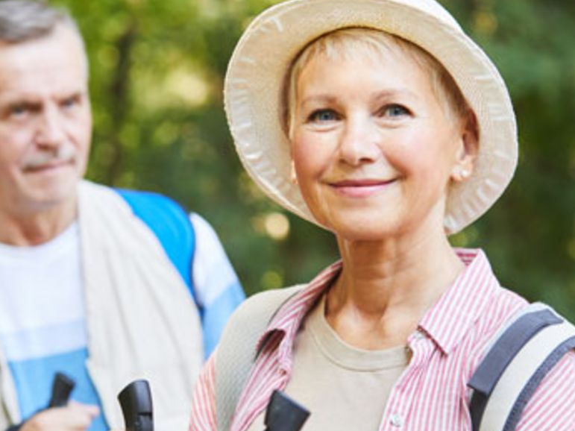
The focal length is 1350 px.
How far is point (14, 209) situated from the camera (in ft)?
11.7

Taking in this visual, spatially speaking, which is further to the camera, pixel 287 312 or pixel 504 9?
pixel 504 9

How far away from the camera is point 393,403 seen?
2067 millimetres

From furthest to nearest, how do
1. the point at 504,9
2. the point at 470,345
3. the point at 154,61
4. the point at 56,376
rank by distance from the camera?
1. the point at 154,61
2. the point at 504,9
3. the point at 56,376
4. the point at 470,345

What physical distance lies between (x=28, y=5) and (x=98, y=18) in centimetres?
819

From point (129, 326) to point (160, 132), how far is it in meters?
9.10

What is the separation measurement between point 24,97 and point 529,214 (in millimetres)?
10254

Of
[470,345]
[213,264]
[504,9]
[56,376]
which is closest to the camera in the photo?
[470,345]

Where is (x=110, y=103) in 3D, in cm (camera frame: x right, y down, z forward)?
(-191, -121, 1455)

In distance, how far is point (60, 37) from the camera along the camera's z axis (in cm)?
358

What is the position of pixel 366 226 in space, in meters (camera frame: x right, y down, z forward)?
(0.12, 0.02, 2.15)

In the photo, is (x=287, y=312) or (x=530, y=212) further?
(x=530, y=212)

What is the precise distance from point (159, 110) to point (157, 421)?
9474mm

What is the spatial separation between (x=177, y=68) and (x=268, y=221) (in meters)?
3.69

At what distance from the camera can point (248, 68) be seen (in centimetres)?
243

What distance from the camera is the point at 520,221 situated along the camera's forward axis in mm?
13482

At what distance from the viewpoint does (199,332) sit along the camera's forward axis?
3.56 metres

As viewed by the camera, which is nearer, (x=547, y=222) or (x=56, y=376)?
(x=56, y=376)

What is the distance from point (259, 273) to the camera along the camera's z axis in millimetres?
10934

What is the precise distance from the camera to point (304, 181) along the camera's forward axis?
2188 millimetres

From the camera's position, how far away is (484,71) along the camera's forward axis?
7.11 feet

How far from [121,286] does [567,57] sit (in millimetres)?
8348

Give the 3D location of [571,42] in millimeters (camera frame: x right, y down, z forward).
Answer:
(2386, -1457, 11525)
